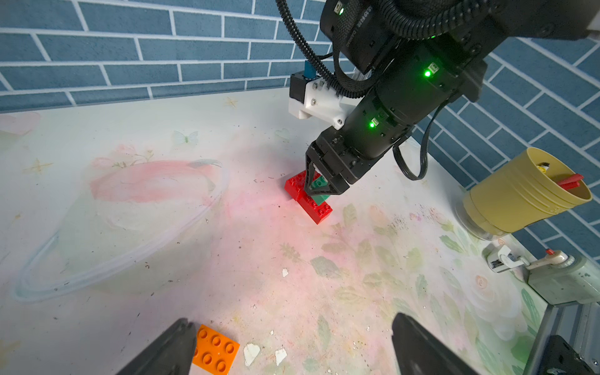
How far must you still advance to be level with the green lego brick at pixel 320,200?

22.6 cm

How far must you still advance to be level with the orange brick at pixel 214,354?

6.5 cm

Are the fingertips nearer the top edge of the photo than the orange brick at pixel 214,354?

Yes

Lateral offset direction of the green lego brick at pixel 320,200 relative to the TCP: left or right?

Right

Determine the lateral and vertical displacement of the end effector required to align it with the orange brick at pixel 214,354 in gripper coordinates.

Left: 8.2 cm / down: 14.3 cm

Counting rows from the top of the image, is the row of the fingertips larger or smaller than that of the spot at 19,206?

Larger

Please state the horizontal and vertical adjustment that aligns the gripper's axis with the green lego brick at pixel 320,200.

Right: 4.2 cm / down: 5.8 cm

